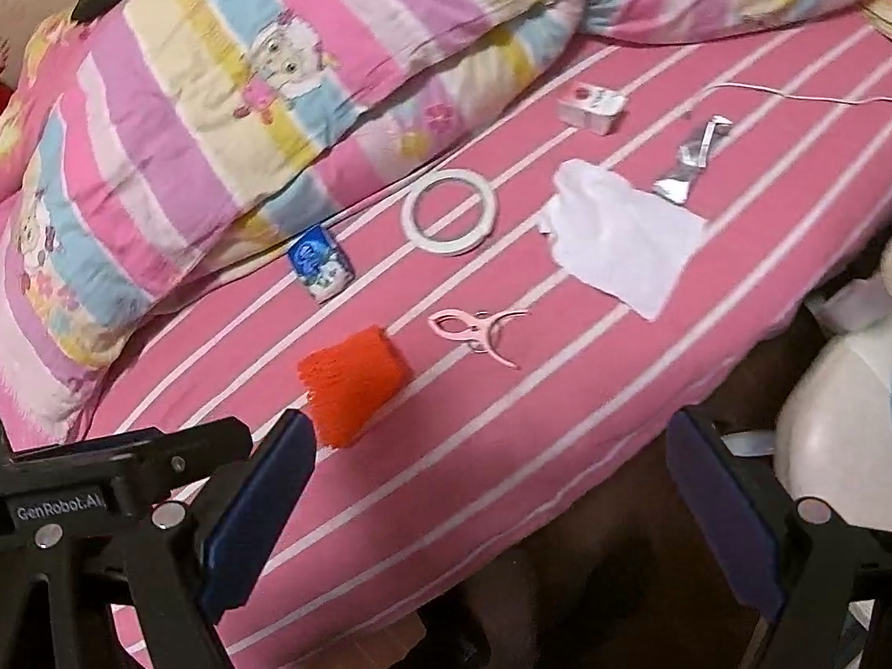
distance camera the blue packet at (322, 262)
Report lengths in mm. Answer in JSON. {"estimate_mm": 495}
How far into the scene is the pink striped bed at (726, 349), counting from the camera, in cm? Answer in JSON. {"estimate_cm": 43.7}
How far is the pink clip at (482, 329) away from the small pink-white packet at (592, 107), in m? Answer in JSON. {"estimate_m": 0.265}
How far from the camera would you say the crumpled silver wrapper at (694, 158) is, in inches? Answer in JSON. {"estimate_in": 18.7}
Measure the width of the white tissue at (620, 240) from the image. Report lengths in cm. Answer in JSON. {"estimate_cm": 15.5}
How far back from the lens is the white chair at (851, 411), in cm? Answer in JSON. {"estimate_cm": 39.1}
